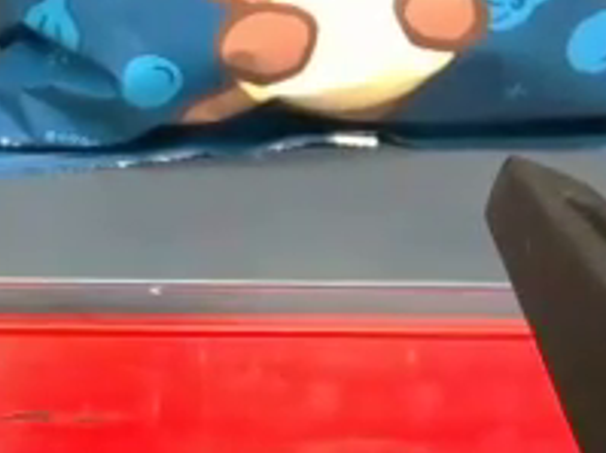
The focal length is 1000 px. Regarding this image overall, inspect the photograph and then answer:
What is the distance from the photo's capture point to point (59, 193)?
0.254m

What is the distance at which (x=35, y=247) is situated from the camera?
23.6 cm

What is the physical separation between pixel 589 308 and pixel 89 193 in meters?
0.167

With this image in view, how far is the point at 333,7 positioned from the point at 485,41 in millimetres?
39

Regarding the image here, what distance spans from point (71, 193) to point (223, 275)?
0.160 ft

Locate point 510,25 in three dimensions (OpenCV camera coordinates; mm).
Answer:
(48, -49, 260)

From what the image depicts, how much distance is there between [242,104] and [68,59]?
0.152ft

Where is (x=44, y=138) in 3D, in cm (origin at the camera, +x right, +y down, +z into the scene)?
(-6.9, -2.4, 26.1)

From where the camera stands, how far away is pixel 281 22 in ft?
0.798

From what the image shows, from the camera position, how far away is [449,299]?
0.802 feet

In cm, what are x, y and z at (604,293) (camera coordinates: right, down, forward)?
(2.9, 0.7, 10.9)

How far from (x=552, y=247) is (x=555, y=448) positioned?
0.147m

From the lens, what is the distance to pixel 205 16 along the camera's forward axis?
23.8 centimetres

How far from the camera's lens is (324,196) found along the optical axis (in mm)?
267

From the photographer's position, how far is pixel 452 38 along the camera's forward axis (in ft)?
0.839

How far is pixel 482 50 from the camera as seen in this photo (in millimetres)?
260

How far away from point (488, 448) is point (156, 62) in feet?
0.395

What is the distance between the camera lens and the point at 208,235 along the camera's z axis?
24.8 centimetres
